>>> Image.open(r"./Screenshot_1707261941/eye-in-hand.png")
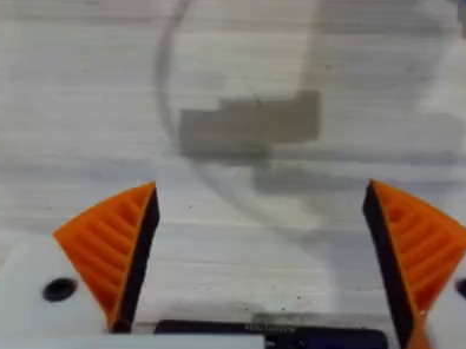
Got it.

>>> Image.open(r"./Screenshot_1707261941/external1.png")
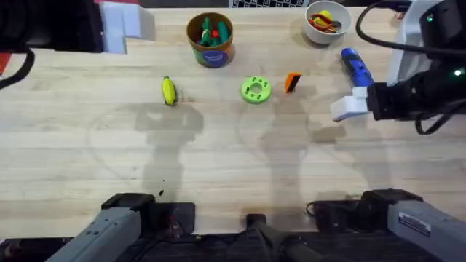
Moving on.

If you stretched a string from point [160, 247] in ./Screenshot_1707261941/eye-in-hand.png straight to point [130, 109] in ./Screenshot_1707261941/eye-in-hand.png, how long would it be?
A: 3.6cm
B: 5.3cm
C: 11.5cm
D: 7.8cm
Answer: C
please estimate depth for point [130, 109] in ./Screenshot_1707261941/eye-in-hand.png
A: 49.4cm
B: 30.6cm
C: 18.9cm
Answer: B
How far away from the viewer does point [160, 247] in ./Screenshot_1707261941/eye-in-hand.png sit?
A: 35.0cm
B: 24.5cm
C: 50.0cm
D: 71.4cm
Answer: A
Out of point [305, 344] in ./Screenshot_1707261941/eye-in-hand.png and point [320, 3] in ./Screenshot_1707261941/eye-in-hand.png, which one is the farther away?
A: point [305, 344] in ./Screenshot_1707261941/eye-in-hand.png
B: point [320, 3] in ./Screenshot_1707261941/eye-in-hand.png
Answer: A
